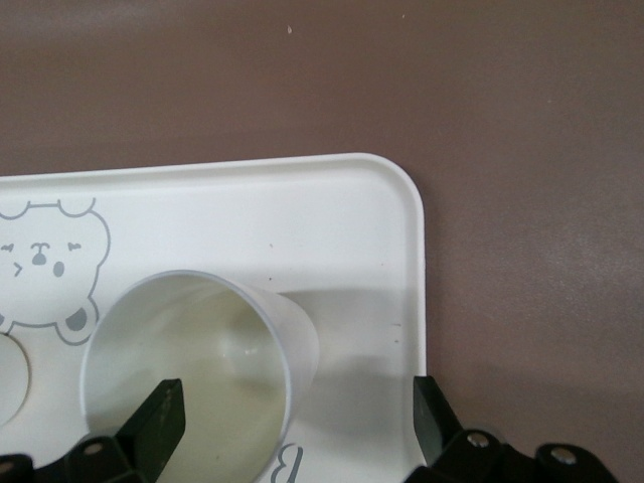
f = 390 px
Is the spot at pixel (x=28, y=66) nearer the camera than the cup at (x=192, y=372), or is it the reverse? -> cup at (x=192, y=372)
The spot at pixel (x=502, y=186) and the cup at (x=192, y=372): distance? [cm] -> 17.8
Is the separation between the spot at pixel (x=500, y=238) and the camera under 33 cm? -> Yes
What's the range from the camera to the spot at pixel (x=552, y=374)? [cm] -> 17.9
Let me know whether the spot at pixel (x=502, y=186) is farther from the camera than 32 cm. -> No
